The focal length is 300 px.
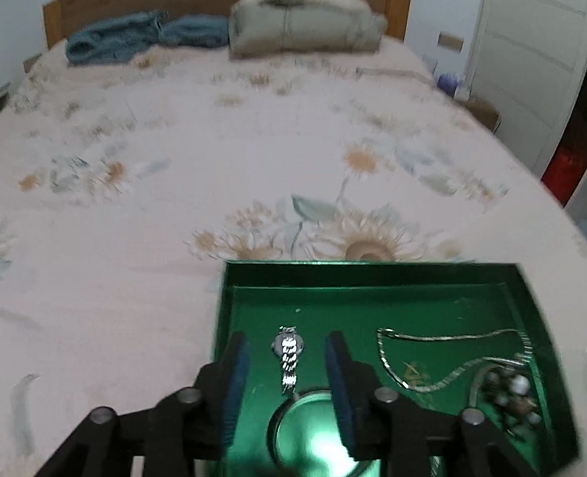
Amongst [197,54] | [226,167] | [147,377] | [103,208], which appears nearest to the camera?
[147,377]

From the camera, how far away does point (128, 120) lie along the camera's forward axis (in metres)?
0.513

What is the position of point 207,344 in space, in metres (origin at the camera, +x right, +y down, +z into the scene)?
(-0.066, 0.081, 0.212)

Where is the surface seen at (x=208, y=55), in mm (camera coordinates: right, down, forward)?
(-294, -650, 879)

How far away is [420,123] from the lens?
0.579 meters

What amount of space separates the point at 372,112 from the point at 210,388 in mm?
624

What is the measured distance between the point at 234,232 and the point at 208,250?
3.4cm

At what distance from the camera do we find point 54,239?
10.87 inches

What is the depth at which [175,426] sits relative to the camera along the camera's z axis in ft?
0.194

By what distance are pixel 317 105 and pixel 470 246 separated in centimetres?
42.1

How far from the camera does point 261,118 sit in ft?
1.677

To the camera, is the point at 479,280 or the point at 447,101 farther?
the point at 447,101

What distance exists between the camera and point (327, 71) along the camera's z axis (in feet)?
2.617

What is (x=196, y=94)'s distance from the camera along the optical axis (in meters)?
0.615

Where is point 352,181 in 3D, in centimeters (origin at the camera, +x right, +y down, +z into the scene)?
(7.6, -7.6, 38.0)

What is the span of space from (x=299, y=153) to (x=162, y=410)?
40.0 centimetres

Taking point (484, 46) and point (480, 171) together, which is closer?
point (480, 171)

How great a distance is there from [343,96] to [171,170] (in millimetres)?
456

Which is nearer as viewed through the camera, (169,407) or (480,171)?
(169,407)

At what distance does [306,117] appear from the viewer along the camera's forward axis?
52.5 cm

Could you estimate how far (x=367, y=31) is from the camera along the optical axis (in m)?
0.825

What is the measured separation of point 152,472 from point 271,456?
14.8 cm

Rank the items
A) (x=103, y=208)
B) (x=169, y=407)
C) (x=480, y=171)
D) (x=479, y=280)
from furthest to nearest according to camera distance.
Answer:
(x=480, y=171), (x=103, y=208), (x=479, y=280), (x=169, y=407)
